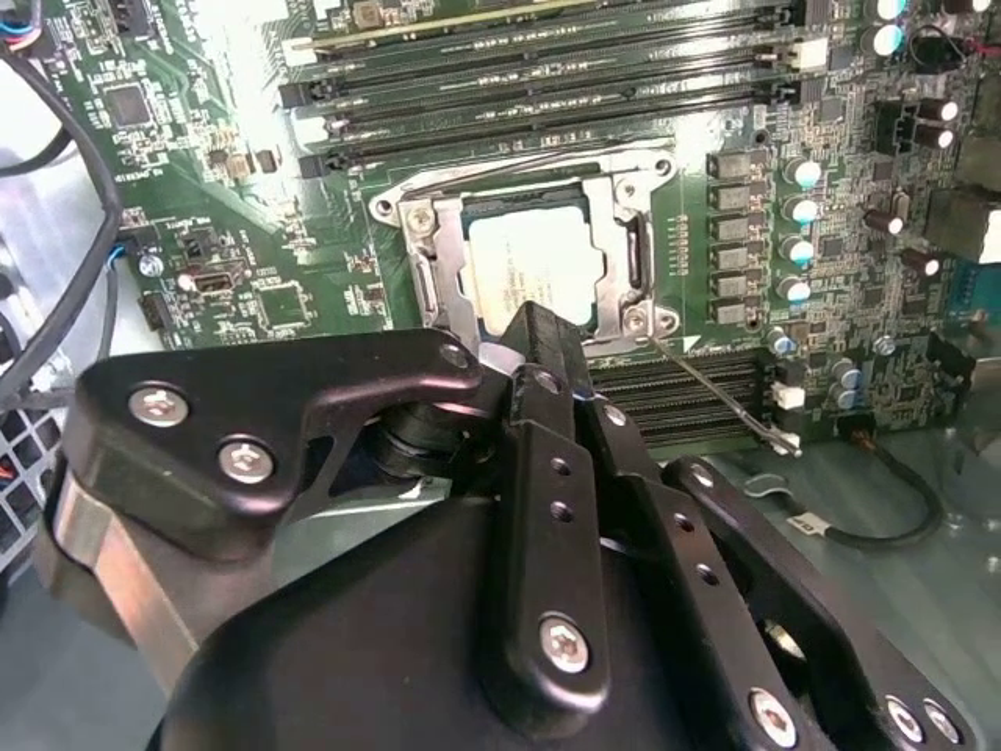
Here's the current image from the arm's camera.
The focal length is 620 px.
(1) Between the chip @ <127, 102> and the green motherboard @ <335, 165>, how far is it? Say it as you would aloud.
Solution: seven centimetres
